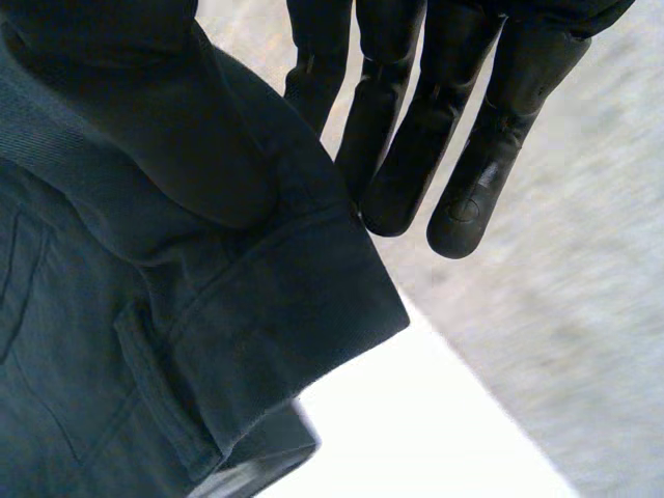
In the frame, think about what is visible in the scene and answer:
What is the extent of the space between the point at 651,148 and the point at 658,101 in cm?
5.9

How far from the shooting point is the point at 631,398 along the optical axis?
0.56 metres

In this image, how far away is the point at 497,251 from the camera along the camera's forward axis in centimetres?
62.6

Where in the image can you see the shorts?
(156, 333)

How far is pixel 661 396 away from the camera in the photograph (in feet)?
1.79

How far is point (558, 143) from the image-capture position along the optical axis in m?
0.57

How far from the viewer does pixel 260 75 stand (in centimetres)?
80.4

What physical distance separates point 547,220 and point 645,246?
0.12 meters

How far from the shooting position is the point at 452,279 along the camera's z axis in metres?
0.67

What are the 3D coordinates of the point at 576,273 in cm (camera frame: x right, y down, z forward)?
(35.3, 3.9, 57.7)

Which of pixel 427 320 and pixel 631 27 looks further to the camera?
pixel 427 320

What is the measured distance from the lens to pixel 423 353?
623 millimetres

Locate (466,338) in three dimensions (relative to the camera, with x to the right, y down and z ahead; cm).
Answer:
(22.5, 15.2, 66.7)

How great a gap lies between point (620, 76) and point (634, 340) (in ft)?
1.16

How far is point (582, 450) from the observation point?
1.969 ft

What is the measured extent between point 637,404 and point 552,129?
0.40 m
